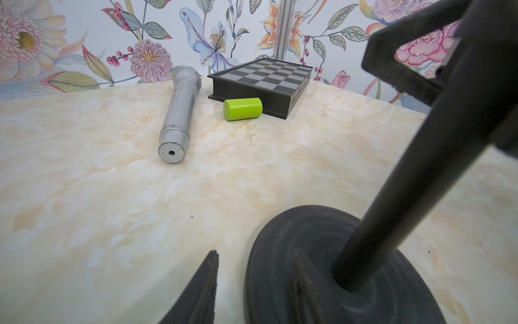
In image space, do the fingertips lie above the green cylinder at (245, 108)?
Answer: No.
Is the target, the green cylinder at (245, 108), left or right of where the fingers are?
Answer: Going by the photo, left.
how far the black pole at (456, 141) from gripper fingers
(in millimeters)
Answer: Close to 90 mm.
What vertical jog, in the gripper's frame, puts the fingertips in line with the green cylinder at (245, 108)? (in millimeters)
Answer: Shift 25 mm up.
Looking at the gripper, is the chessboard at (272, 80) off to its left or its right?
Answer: My answer: right.
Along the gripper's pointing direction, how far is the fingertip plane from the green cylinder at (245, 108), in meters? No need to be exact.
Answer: 0.22 m along the approach axis.
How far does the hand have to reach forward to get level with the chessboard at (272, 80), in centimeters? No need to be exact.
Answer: The chessboard at (272, 80) is 33 cm ahead.
